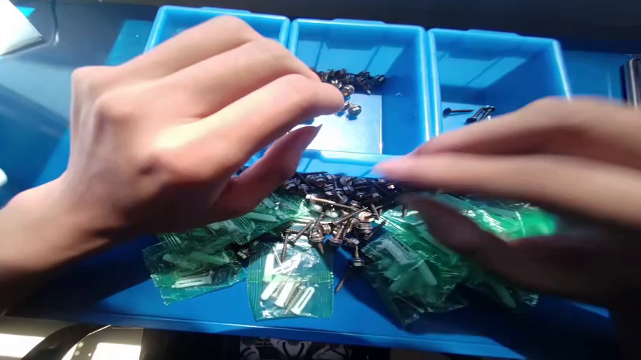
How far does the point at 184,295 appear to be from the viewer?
0.128 m

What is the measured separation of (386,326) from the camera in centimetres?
15.7

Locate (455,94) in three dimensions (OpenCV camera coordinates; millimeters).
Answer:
(125, -108, 276)

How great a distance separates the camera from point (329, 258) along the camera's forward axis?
0.547 ft

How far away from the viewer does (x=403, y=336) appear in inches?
6.22

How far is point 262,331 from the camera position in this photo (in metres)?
0.136

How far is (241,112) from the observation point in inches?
2.57

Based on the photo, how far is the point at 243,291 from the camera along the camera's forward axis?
14.0cm

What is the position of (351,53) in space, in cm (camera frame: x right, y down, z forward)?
(2.2, -13.8, 21.9)

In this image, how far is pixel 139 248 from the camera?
124 millimetres

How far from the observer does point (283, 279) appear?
5.83 inches

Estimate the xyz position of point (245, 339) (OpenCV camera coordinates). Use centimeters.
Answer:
(-8.1, 24.0, 21.7)
